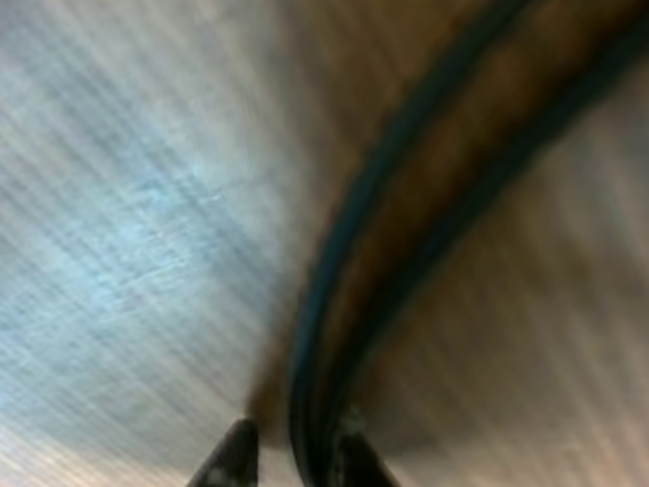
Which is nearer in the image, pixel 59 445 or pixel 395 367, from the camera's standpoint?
pixel 395 367

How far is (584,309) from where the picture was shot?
7.3 centimetres

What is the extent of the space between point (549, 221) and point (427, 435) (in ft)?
0.15

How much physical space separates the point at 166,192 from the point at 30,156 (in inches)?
0.73

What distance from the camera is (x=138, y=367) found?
8.8 cm

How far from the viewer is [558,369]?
0.08 metres

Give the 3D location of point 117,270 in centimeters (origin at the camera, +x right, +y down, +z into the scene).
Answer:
(-3.1, 0.4, 7.7)

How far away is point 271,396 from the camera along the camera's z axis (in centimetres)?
8.9

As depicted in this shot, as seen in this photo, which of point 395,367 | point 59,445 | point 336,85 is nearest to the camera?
point 336,85

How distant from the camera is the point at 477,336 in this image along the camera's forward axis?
7.8 cm

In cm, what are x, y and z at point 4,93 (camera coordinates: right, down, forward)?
(-3.9, -1.8, 6.3)

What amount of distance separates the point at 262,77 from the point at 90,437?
8.1cm

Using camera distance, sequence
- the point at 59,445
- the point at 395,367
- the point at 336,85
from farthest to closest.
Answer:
the point at 59,445, the point at 395,367, the point at 336,85

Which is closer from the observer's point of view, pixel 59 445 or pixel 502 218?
pixel 502 218

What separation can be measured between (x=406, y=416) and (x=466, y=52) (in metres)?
0.06

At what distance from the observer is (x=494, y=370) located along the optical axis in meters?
0.08

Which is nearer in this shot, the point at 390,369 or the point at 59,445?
the point at 390,369

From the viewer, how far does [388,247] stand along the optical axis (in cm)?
7.1

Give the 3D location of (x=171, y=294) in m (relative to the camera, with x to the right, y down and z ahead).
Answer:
(-0.023, 0.008, 0.078)

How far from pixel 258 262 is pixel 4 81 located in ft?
0.13

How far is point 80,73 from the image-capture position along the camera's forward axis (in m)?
0.06

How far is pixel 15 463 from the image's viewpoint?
0.11 m

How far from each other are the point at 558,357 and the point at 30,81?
0.264 ft
